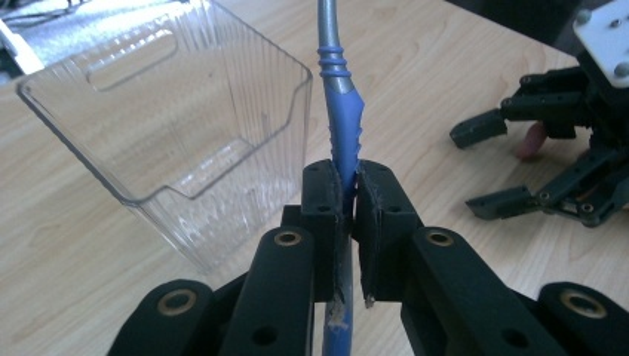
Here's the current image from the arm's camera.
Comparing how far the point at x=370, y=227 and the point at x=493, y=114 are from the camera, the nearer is the point at x=370, y=227.
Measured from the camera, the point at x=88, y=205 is 240mm away.
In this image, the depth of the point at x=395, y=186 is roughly 89mm.
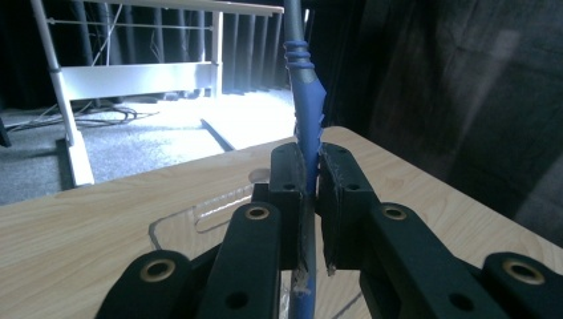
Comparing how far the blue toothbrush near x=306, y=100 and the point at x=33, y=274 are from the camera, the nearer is the blue toothbrush near x=306, y=100.
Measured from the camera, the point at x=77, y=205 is 309mm away.
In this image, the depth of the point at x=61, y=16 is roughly 1453mm.
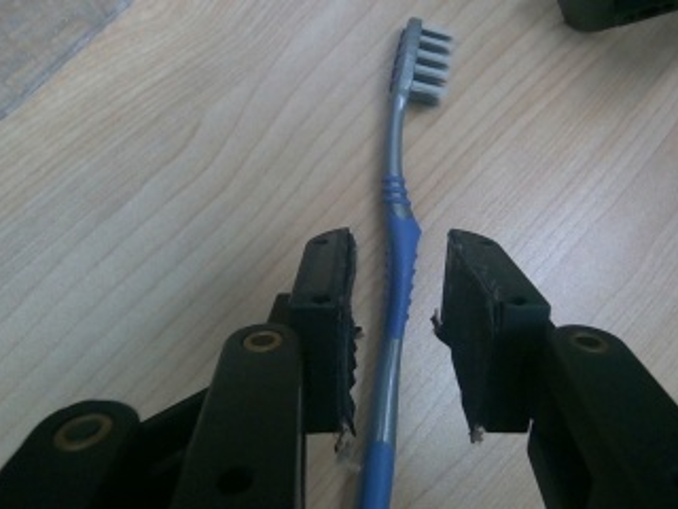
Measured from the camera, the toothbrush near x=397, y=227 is 141mm away.
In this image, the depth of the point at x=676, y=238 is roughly 158mm.
